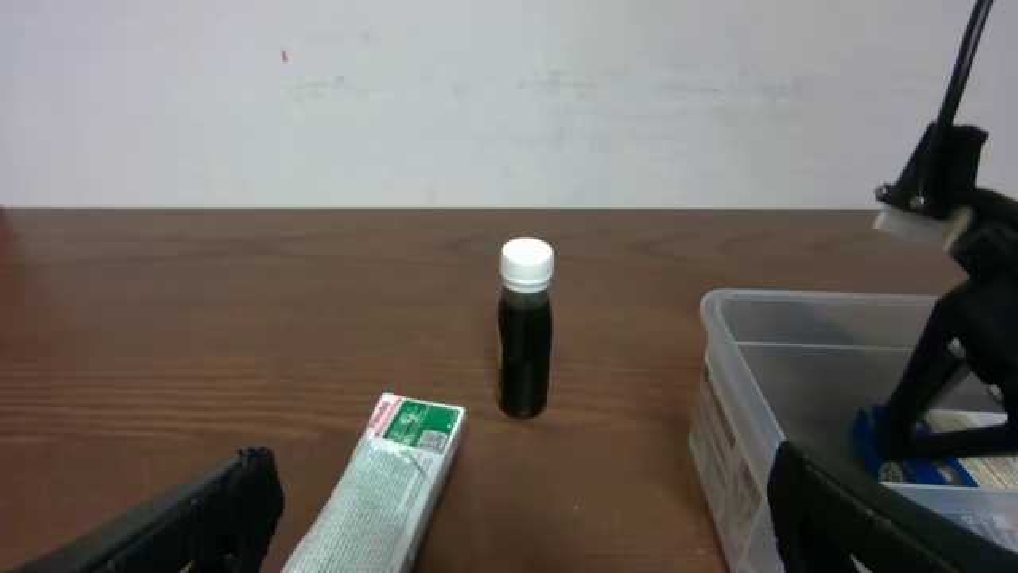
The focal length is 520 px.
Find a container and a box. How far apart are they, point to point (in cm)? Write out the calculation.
Container: at (807, 349), depth: about 29.3 cm
Box: at (366, 534), depth: about 23.3 cm
Difference across the image: about 24.6 cm
Depth difference = 29.3 - 23.3 = 6.0 cm
Distance = sqrt(difference across the image^2 + depth difference^2) = sqrt(24.6^2 + 6.0^2) = 25.3 cm
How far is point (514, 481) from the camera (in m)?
0.294
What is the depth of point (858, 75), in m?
0.549
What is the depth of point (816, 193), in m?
0.619
